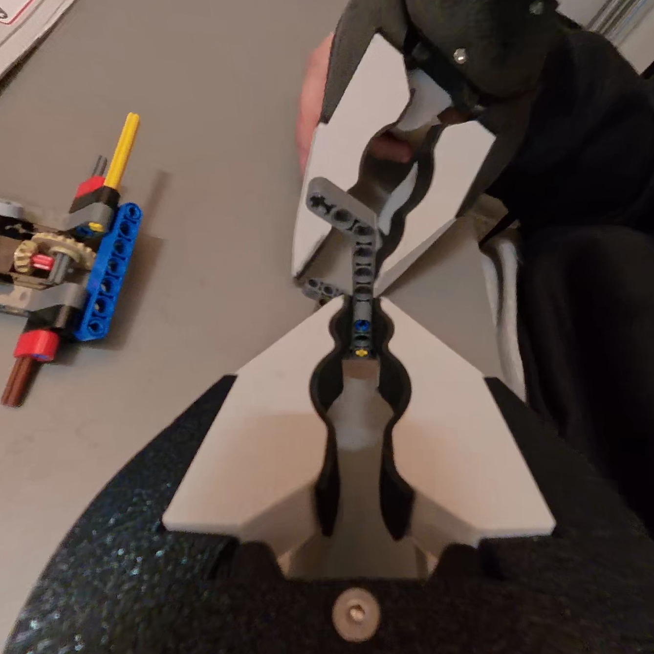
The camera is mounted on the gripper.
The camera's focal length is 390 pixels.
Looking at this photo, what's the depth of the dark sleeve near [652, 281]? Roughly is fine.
Around 22 cm.

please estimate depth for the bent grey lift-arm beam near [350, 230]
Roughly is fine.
Around 12 cm.

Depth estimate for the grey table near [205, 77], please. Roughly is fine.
Around 25 cm.

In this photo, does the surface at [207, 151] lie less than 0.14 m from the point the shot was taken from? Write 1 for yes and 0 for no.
0

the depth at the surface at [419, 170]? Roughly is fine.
Around 19 cm.

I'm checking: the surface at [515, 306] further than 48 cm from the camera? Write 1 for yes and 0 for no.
0

